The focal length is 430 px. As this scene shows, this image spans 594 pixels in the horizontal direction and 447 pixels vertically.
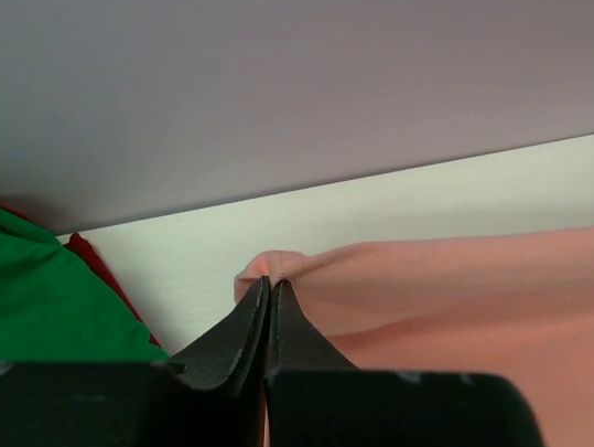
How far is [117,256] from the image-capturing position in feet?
1.115

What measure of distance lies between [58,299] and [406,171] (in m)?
0.278

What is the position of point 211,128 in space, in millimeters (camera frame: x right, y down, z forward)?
(-55, -60, 276)

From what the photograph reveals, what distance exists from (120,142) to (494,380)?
0.276 meters

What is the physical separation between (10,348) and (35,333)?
1.5 centimetres

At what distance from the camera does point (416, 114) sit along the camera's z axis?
30.7cm

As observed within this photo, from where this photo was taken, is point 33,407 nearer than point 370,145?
Yes

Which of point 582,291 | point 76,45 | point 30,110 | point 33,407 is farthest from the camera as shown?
point 582,291

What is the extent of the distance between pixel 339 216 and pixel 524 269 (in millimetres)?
139

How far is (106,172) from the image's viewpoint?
294 millimetres

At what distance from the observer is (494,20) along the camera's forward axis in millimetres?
245

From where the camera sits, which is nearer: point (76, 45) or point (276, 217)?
point (76, 45)

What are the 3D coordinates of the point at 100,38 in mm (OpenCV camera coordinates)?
(-92, -87, 202)

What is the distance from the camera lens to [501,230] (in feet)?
1.139

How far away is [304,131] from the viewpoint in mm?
300

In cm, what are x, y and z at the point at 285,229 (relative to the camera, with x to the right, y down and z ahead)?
(-0.9, 0.5, 34.9)

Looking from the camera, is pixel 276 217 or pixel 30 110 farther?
pixel 276 217

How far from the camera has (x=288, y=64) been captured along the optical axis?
24.2 cm

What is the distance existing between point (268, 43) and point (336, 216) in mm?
162

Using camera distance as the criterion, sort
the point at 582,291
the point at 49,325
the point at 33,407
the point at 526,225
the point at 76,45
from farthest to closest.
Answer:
the point at 526,225 → the point at 582,291 → the point at 49,325 → the point at 76,45 → the point at 33,407

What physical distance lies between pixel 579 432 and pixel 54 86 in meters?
0.395

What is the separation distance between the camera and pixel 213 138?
0.286 m

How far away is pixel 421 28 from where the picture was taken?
239 millimetres
